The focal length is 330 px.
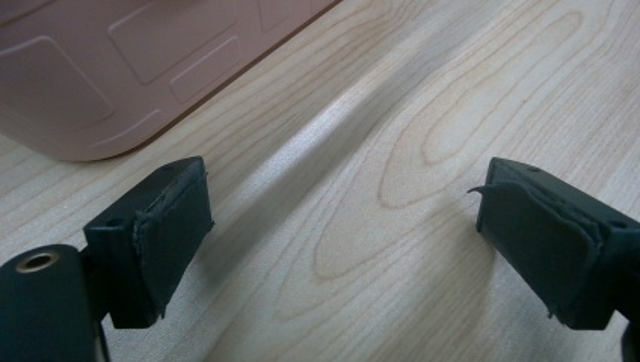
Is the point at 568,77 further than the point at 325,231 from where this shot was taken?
Yes

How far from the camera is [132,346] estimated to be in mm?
86

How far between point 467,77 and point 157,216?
11.5 cm

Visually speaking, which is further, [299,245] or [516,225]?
[299,245]

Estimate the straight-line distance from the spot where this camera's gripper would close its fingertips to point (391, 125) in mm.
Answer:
26

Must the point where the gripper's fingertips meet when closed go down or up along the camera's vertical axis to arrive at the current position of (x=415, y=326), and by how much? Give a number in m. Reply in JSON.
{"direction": "down", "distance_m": 0.038}

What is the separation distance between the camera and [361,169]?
0.353 feet

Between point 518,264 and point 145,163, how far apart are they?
11.3 cm

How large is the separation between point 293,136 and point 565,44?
0.116m

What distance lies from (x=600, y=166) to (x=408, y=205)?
0.067 meters

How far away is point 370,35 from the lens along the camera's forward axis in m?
0.132

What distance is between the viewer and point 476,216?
101 millimetres

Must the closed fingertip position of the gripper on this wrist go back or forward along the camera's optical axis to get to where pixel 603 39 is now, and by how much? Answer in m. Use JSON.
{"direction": "forward", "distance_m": 0.020}

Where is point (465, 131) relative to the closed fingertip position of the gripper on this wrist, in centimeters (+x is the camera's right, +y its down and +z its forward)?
(4.1, -1.9, 0.2)

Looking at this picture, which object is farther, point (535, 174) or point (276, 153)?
point (276, 153)

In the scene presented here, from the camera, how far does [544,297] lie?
7.0 centimetres

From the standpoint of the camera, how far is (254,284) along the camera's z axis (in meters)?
0.093

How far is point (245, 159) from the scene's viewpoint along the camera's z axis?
0.357 ft

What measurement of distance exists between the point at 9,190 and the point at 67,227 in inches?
0.99

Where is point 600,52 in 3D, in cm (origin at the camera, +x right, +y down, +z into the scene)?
(11.1, -5.1, 12.9)

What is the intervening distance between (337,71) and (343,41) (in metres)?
0.016

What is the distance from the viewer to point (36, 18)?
2.56 inches

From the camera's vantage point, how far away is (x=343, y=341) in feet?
0.285

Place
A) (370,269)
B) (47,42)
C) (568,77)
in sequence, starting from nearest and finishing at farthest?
1. (47,42)
2. (370,269)
3. (568,77)

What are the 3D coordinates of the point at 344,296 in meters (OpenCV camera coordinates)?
(0.007, 0.032, 0.092)

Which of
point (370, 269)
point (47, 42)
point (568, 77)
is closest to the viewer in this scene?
point (47, 42)

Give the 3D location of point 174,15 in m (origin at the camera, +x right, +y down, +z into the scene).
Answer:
(-0.038, -0.043, 0.085)
